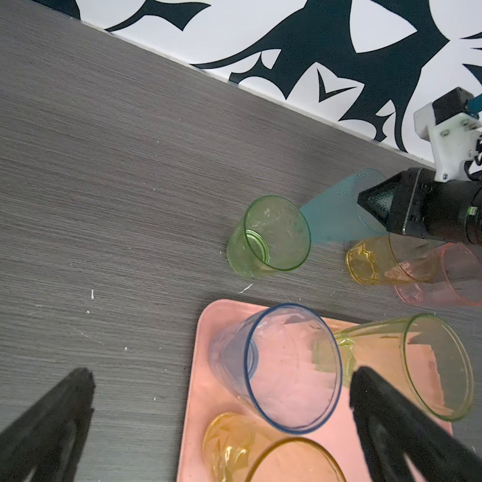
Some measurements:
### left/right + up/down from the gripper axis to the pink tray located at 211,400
left 0.7 cm, then down 20.8 cm

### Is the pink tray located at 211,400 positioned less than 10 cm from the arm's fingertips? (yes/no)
no

